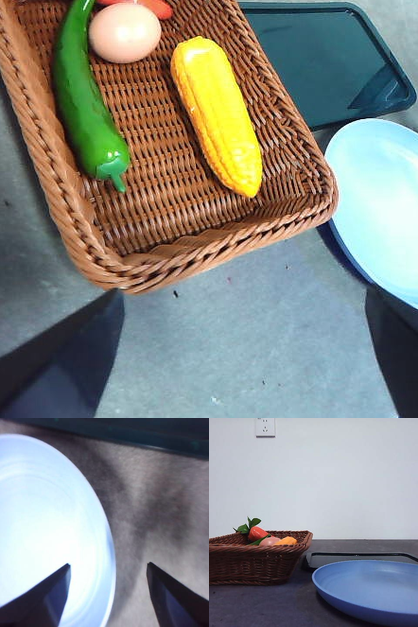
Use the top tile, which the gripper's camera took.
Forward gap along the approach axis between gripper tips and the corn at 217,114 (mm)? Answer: That'd be 216 millimetres.
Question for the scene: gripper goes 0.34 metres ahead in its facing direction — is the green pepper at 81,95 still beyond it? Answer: No.
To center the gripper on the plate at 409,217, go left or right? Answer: From what I can see, right.
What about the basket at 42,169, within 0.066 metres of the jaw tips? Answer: No.
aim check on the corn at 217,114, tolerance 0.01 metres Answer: No.
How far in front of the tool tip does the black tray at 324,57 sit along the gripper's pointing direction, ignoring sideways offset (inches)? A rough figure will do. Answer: Approximately 17 inches.
